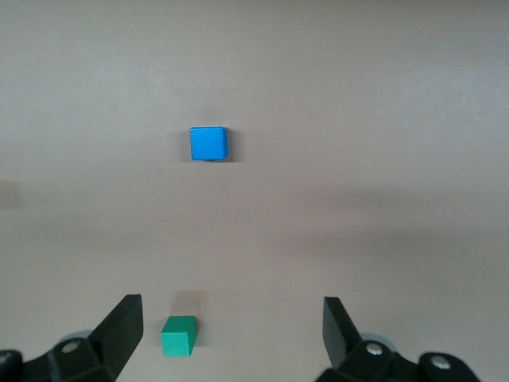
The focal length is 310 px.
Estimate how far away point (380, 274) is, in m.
0.555
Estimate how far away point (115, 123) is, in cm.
51.1
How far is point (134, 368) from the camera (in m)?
0.609
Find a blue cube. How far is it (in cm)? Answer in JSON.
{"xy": [208, 144], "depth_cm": 46.5}
